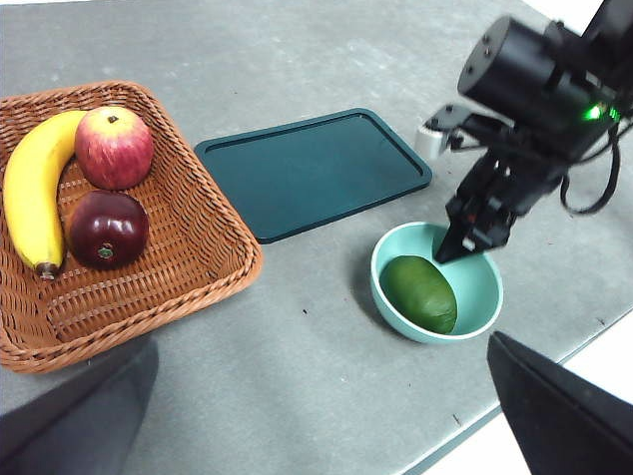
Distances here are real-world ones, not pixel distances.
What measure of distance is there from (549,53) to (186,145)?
1.051ft

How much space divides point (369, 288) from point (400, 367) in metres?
0.084

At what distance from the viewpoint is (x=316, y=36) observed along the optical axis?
767 mm

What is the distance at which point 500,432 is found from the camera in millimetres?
380

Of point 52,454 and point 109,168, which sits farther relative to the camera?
point 109,168

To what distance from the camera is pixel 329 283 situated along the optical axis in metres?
0.448

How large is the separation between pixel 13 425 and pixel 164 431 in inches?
11.18

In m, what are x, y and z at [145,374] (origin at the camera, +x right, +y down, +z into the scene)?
(-0.043, 0.035, 0.116)

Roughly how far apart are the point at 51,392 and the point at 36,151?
400mm

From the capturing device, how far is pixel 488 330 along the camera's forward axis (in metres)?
0.448

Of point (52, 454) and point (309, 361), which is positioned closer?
point (52, 454)

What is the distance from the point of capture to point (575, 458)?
0.279 ft

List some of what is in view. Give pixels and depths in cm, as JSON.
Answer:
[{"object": "red apple", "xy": [115, 147], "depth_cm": 41.9}, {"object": "banana", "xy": [29, 198], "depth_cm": 38.8}, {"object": "dark maroon fruit", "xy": [105, 229], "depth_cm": 36.9}, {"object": "avocado", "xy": [418, 293], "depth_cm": 40.1}, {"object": "dark flat tray", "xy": [313, 168], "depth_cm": 54.9}, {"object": "wicker basket", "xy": [238, 247], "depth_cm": 38.9}]

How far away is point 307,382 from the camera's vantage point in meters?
0.378

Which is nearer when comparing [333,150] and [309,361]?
[309,361]

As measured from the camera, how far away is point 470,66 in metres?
0.350

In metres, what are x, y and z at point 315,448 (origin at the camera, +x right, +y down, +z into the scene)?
(-0.001, 0.161, 0.347)

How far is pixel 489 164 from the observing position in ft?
1.314
